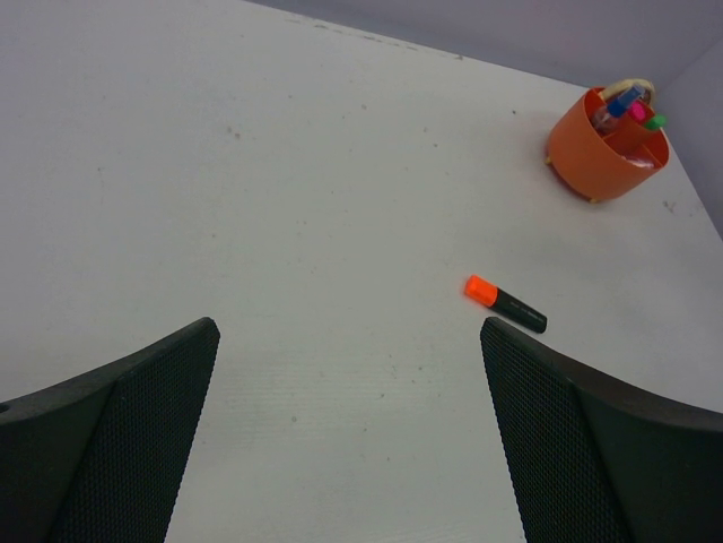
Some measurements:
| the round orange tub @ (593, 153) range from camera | 23.0 in. |
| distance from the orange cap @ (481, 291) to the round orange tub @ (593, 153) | 10.6 in. |
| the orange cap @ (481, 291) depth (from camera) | 19.3 in. |
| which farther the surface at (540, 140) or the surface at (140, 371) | The surface at (540, 140). |
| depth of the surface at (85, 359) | 13.5 in. |
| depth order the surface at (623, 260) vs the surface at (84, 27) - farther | The surface at (623, 260). |
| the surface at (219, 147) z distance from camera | 18.6 in. |
